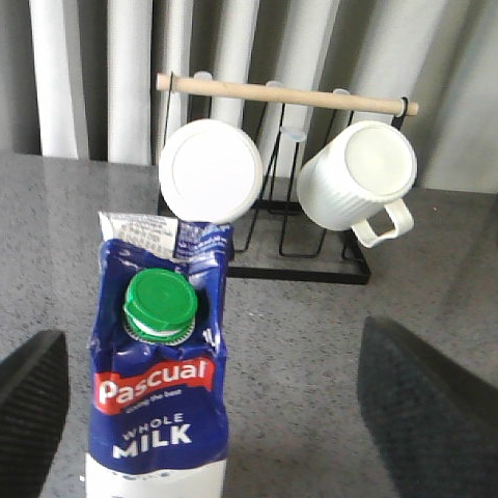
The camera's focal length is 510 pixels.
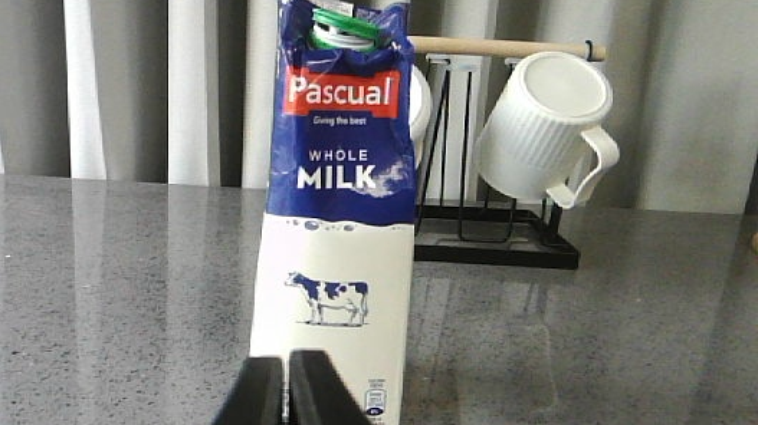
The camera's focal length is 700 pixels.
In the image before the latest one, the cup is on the right.
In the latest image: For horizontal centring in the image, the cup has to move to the left.
